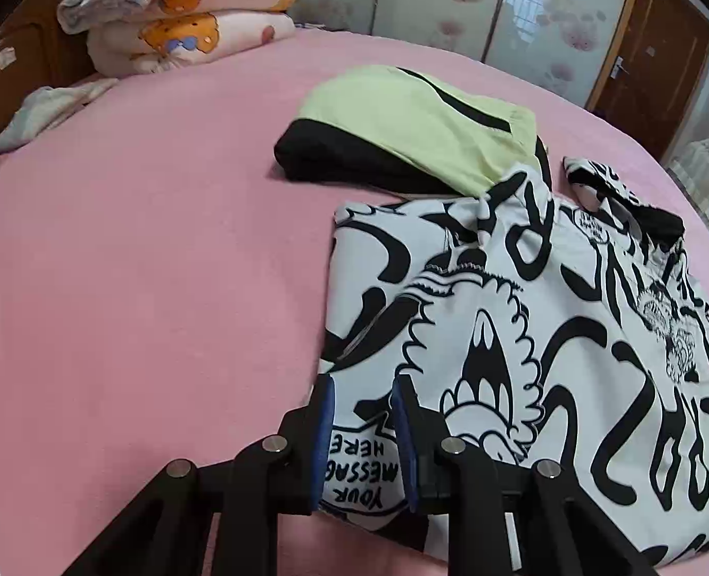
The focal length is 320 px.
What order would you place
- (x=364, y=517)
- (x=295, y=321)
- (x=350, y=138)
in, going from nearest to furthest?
1. (x=364, y=517)
2. (x=295, y=321)
3. (x=350, y=138)

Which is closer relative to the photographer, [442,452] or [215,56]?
[442,452]

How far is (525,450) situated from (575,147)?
24.98 inches

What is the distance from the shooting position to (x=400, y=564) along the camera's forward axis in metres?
0.098

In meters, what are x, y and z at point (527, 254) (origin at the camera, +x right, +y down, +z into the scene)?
(0.125, -0.025, 0.204)

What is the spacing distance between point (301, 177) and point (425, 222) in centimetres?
12.4

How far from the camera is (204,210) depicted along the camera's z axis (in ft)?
0.793

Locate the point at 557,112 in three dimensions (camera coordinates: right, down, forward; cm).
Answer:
(59.1, -52.8, 68.3)

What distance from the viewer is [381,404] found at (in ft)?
0.423

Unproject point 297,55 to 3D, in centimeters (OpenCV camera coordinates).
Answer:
(-14.9, -61.0, 65.7)

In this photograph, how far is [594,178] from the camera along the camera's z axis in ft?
0.960

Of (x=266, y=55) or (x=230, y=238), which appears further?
(x=266, y=55)

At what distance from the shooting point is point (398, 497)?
103 millimetres

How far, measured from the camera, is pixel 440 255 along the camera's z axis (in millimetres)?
192

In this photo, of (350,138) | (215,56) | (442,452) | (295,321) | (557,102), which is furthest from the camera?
(557,102)

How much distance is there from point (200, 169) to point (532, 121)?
15.69 inches

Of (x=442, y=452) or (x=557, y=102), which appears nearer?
(x=442, y=452)

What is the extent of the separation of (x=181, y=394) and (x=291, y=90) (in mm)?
487

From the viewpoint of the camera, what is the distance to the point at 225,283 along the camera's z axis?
200 mm

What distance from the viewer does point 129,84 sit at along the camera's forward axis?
0.514 meters

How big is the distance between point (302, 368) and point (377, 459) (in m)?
0.076

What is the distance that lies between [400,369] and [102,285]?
0.734ft

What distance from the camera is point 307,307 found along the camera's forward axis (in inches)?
7.82
